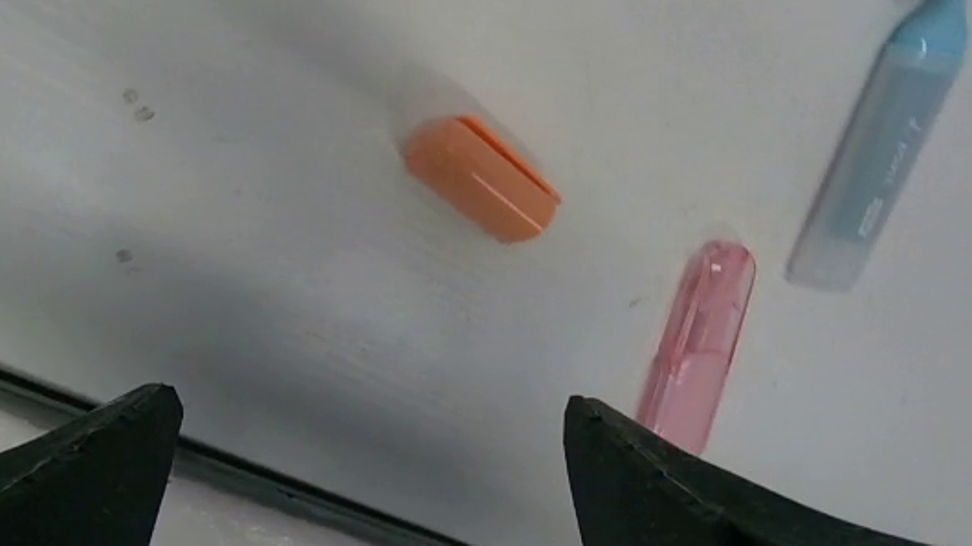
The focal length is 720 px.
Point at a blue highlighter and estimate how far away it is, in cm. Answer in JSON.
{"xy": [921, 57], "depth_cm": 21.1}
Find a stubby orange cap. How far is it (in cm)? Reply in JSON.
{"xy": [457, 156], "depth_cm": 18.8}
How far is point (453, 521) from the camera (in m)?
0.265
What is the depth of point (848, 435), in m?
0.295
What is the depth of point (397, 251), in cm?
21.3
